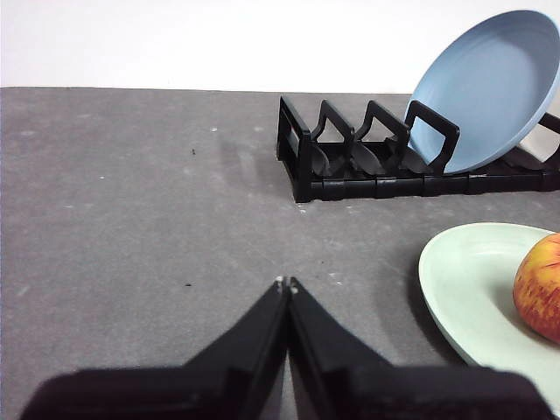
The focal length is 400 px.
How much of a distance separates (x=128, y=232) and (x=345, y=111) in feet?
1.524

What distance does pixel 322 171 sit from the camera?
43.2 centimetres

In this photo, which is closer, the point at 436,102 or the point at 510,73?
the point at 510,73

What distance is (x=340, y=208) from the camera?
418 mm

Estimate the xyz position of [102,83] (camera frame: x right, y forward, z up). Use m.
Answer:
(-0.326, 0.709, 0.226)

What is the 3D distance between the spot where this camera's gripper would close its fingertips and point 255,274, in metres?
0.191

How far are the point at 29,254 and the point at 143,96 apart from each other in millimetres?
422

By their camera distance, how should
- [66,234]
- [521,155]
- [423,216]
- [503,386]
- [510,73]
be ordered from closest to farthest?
[503,386]
[66,234]
[423,216]
[510,73]
[521,155]

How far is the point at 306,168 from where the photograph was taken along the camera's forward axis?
1.345 feet

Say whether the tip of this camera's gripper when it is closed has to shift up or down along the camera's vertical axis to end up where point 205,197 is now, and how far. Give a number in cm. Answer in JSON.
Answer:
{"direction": "up", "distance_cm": 4.1}

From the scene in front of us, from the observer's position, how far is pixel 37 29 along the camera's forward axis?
2.143 ft

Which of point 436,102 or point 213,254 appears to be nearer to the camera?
point 213,254

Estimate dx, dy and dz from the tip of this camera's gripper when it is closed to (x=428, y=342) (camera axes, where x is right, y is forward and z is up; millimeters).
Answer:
(98, 144, -64)

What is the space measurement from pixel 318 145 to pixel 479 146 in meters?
0.185

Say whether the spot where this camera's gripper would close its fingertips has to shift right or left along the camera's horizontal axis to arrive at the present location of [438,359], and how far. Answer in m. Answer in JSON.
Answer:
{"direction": "right", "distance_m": 0.101}

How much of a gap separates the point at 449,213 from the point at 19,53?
0.715 m

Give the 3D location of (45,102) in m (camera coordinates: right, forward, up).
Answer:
(-0.371, 0.614, 0.166)

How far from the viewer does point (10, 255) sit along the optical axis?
317mm

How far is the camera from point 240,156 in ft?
1.659

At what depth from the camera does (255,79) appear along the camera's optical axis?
758 mm

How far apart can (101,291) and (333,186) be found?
24.5 centimetres

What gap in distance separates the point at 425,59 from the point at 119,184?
25.77 inches

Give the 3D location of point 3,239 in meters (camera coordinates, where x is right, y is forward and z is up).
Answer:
(-0.237, 0.334, -0.024)

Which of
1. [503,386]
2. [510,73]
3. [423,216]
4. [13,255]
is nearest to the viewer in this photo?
[503,386]

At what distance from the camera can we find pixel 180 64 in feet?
2.356

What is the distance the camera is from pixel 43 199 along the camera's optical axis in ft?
1.270

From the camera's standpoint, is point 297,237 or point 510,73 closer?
point 297,237
